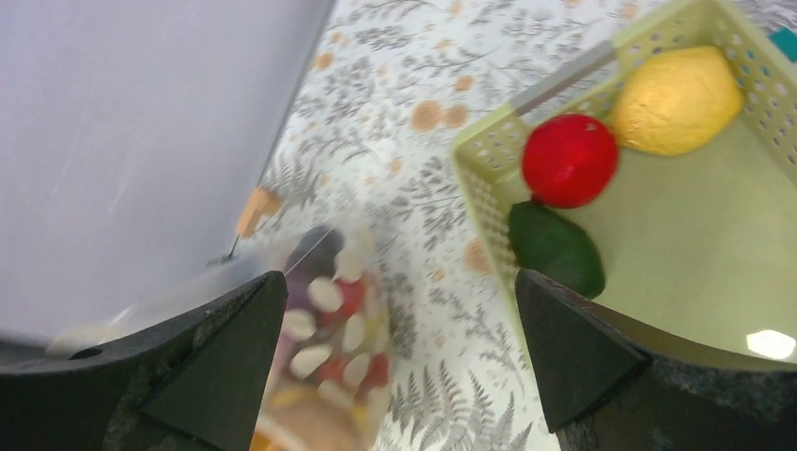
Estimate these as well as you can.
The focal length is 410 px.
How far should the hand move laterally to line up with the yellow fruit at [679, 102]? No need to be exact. right by 0.18 meters
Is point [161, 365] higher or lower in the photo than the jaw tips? lower
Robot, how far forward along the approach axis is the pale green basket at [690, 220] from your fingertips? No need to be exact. 0.12 meters
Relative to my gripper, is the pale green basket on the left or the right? right
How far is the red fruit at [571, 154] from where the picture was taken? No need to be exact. 0.30 meters
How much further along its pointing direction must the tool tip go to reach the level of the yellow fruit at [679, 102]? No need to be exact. 0.15 meters
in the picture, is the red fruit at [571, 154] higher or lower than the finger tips higher
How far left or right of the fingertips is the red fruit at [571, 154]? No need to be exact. right by 0.13 meters
